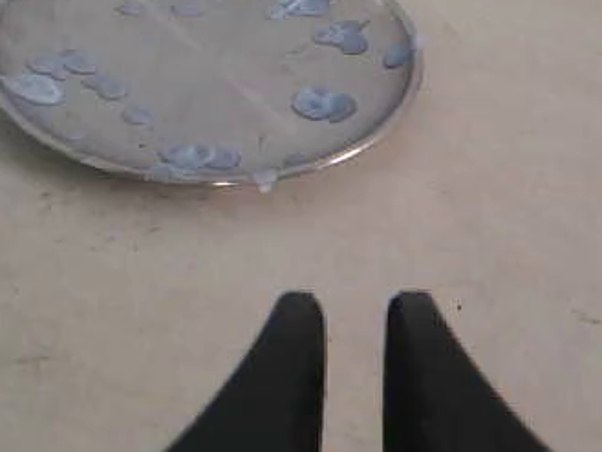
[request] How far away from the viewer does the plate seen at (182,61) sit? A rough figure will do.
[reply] The camera is separated from the plate seen at (182,61) by 44 centimeters.
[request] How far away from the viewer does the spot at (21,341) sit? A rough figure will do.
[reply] The camera is separated from the spot at (21,341) by 32 centimeters.
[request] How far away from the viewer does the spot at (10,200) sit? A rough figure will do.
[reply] The camera is separated from the spot at (10,200) by 36 centimeters.
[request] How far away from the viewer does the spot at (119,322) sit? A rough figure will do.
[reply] The camera is separated from the spot at (119,322) by 33 centimeters.
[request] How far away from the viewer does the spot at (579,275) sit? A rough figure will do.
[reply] The camera is separated from the spot at (579,275) by 36 centimeters.
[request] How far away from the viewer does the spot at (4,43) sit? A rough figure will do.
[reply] The camera is separated from the spot at (4,43) by 42 centimeters.
